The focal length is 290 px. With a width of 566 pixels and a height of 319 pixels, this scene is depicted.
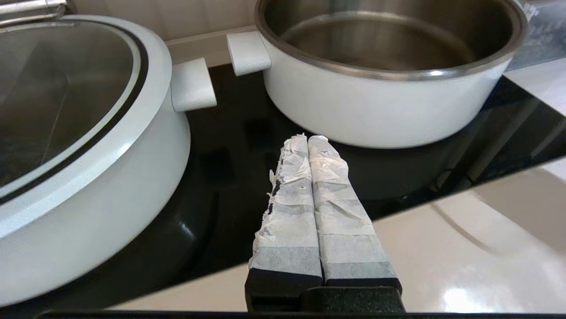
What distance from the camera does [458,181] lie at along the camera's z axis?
12.87 inches

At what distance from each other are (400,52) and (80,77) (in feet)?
1.496

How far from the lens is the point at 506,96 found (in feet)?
1.371

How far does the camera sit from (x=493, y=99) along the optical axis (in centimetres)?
41.5

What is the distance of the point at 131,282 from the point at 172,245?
1.86 inches

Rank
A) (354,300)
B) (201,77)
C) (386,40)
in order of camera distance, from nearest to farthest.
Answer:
(354,300), (201,77), (386,40)

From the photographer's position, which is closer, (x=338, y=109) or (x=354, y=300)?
(x=354, y=300)

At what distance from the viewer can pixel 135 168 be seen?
24.6cm

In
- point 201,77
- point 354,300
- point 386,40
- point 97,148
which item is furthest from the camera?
point 386,40

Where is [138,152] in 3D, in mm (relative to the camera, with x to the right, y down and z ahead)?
(-124, -10, 243)

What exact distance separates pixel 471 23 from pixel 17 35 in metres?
0.601

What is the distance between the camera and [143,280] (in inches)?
10.53

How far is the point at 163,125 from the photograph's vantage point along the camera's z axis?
27.4 centimetres

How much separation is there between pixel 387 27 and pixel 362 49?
0.177 feet

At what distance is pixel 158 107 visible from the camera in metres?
0.252

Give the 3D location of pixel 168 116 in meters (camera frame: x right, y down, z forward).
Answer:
(-0.115, -0.047, 0.284)

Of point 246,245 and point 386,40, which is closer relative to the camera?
point 246,245

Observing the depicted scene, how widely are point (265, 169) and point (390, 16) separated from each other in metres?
0.339

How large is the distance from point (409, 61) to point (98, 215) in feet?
1.506

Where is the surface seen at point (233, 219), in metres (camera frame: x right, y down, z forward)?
(-0.054, 0.060, 0.305)

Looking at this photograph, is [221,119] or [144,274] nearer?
[144,274]

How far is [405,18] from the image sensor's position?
0.461 m

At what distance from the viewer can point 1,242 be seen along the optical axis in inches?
7.50
